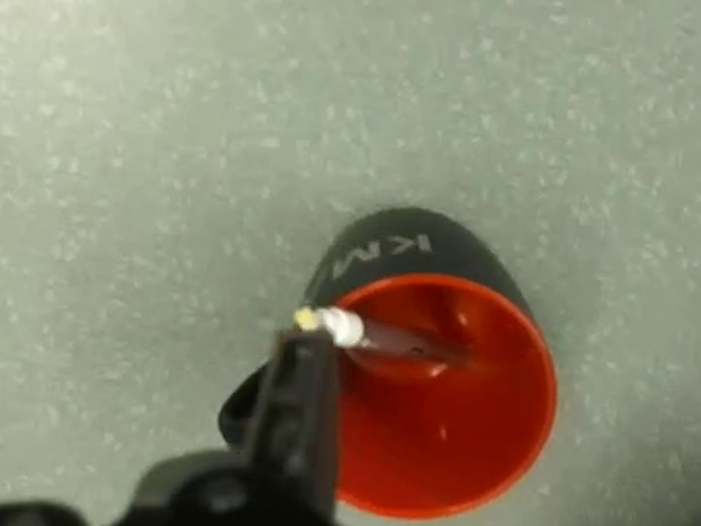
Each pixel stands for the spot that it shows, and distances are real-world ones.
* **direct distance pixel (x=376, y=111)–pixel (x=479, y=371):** 4.1 inches
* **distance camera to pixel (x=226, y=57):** 16.2 inches
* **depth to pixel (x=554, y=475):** 18.8 inches
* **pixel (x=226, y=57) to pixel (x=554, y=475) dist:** 8.6 inches
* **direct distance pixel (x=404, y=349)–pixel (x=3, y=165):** 6.5 inches
